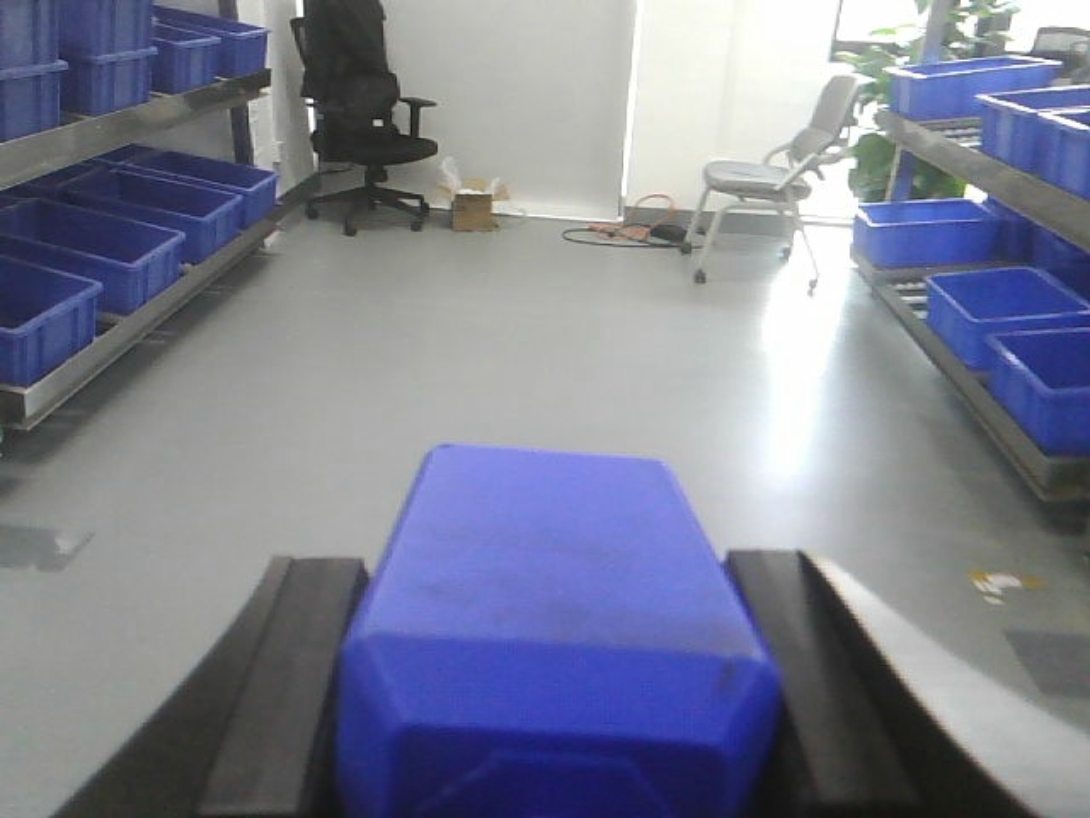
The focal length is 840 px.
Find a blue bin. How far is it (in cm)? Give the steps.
Position in the image: (554, 655)
Opposite edges: (349, 632), (755, 632)
Size in the image = 755 - 349 = 406 px
Real size ≈ 3.9 cm
Depth = focal length × real size / size in the image = 840 × 3.9 / 406 = 8.1 cm
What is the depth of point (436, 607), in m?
0.084
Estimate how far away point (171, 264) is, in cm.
256.7
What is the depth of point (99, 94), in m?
2.125
